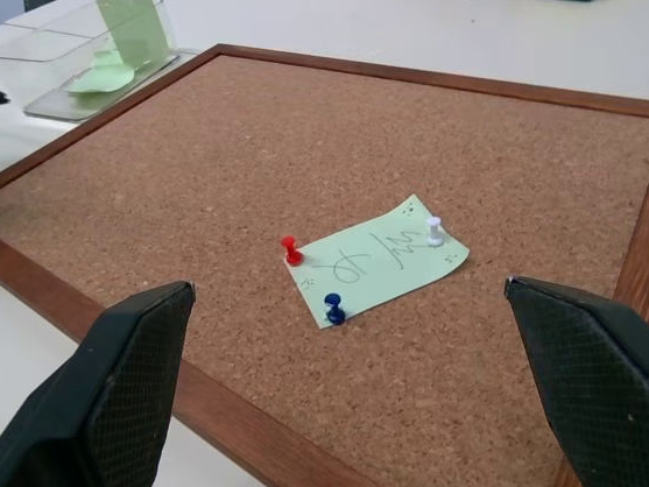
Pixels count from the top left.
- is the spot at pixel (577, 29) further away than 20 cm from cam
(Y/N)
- Y
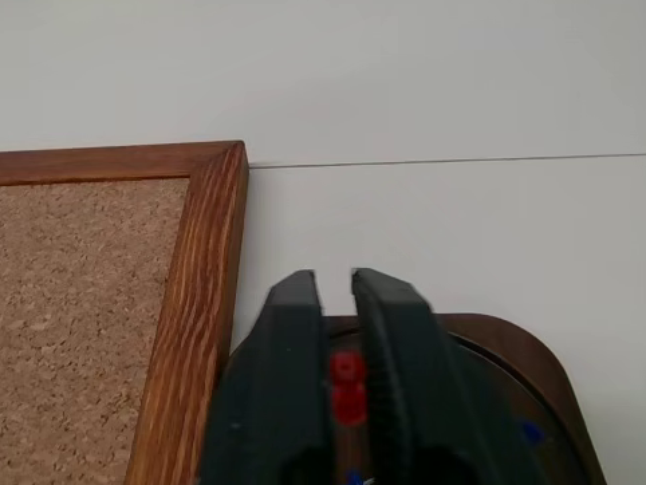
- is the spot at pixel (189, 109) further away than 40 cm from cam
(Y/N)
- N
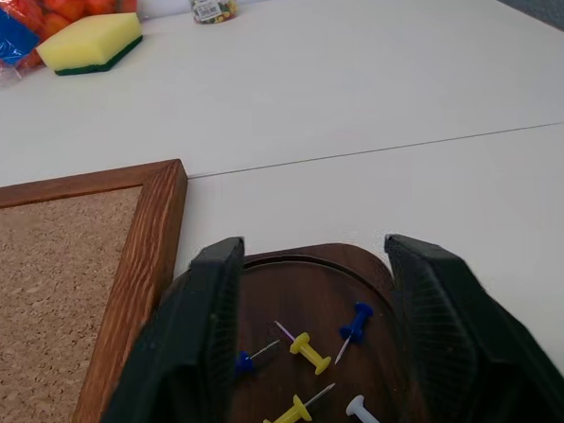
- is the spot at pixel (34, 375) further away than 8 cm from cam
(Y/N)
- Y
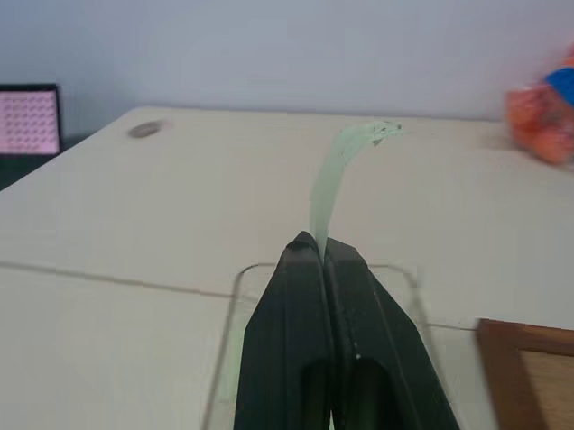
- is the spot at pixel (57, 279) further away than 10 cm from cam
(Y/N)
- Y
